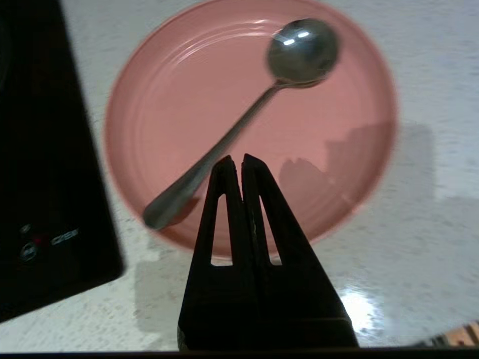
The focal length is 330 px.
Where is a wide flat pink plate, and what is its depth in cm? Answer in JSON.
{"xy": [188, 99], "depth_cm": 25.1}
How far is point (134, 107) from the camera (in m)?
0.256
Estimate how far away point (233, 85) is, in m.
0.247
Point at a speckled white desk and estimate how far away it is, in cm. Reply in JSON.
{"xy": [438, 89], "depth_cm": 22.3}
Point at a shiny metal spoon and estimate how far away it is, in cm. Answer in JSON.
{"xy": [238, 124], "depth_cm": 23.9}
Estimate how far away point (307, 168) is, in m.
0.223
